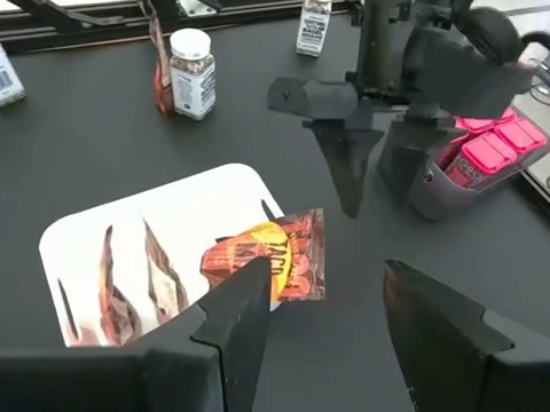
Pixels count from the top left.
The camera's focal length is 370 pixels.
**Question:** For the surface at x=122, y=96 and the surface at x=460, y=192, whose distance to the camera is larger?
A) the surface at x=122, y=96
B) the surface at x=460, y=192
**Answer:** A

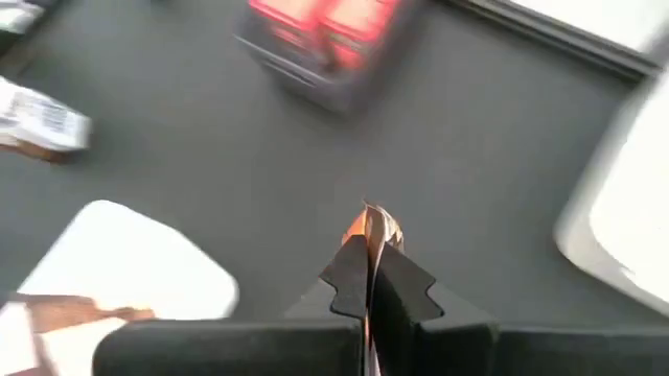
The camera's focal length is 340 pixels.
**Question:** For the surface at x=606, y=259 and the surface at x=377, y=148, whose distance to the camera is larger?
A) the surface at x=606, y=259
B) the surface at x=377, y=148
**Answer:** B

